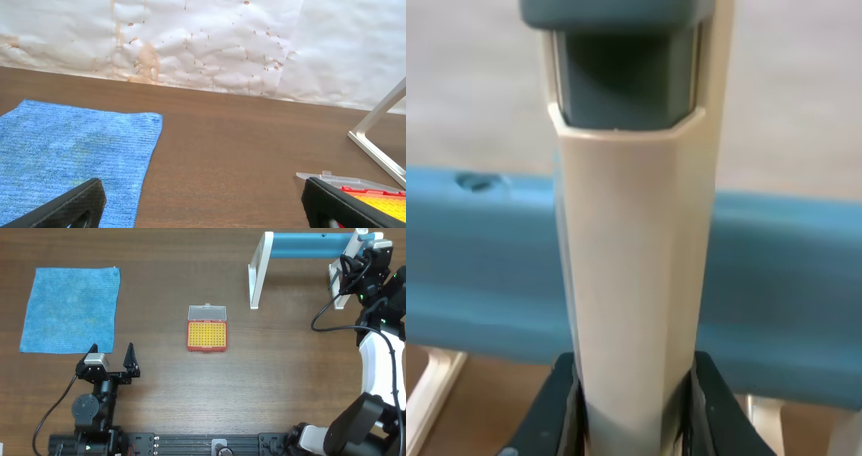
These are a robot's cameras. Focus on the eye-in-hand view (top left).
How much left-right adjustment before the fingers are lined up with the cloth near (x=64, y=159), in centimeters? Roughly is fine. left 22 cm
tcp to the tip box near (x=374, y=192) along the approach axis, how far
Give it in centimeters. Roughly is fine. 14 cm
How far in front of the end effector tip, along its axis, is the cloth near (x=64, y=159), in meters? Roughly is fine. 0.16 m
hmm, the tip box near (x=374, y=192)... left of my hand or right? right
